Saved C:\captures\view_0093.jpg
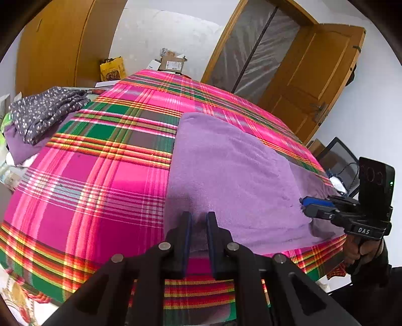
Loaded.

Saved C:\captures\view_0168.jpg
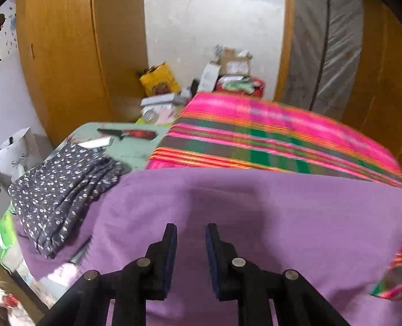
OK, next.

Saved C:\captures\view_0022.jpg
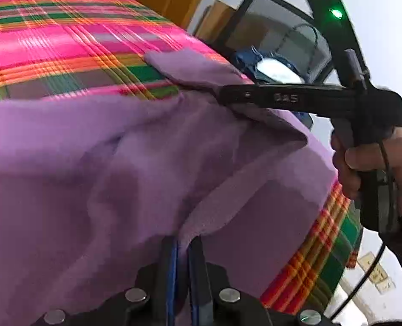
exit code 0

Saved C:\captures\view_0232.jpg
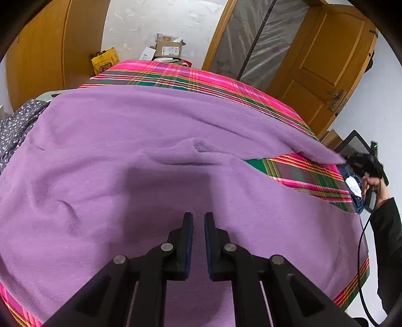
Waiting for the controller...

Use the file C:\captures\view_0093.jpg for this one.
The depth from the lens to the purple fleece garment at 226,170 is 176 mm.
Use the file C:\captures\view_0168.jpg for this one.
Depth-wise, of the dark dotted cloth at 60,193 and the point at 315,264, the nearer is the point at 315,264.
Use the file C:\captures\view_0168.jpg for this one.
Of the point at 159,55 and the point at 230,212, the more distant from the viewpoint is the point at 159,55.
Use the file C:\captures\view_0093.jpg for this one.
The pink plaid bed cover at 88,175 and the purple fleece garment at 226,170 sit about 153 mm from each other.
